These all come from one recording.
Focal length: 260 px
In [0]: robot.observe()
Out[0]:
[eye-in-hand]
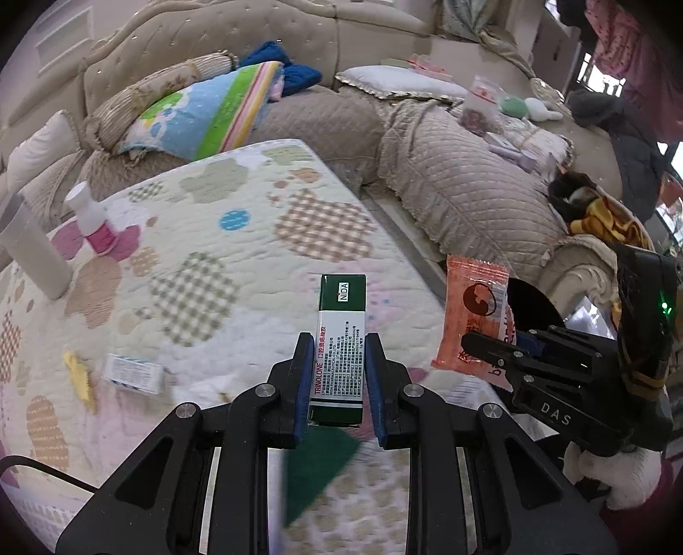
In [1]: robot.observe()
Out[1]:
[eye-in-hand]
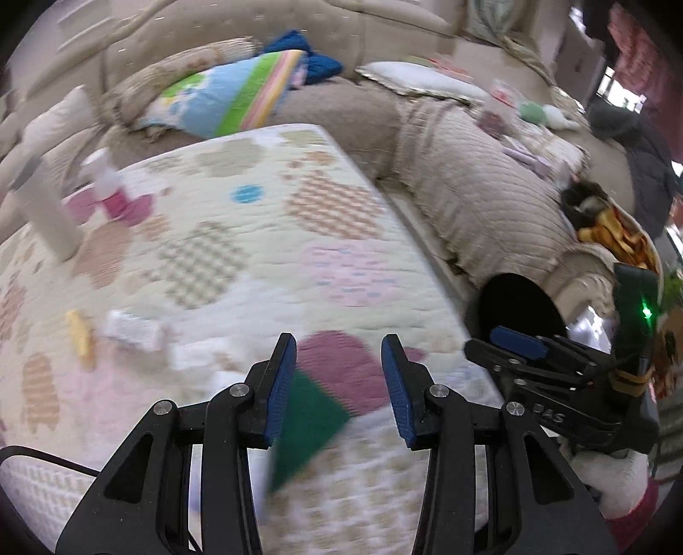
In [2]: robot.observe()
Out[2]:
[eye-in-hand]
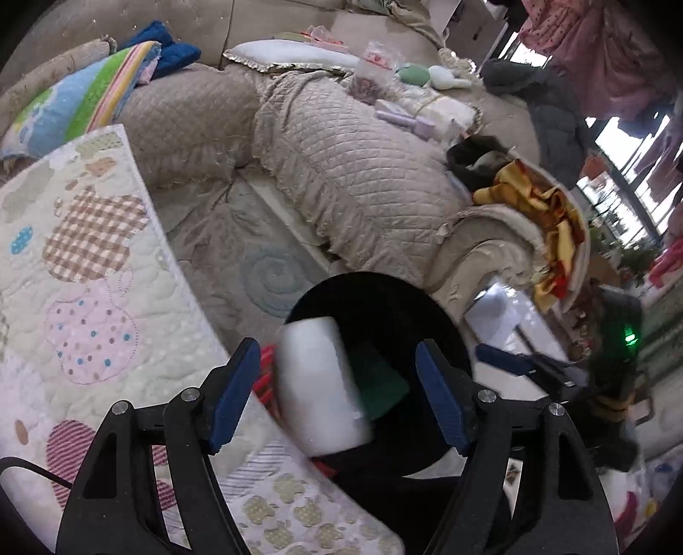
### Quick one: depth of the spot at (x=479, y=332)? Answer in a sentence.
The depth is 27.5 inches.

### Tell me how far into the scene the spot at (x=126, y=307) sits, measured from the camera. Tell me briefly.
5.9 inches from the camera.

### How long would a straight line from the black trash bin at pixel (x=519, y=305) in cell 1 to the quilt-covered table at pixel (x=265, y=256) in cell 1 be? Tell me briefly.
Estimated: 15.6 inches.

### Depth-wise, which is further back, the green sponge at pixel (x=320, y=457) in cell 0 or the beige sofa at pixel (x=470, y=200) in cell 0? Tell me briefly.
The beige sofa, by depth.

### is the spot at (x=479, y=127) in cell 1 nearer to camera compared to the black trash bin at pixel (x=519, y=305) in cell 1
Nope.

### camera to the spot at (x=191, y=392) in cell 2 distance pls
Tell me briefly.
Maybe 2.9 inches.

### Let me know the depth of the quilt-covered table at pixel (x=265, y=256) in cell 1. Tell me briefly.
10.9 inches, roughly.

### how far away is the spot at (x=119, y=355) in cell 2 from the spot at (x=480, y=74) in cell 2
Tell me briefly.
approx 58.1 inches

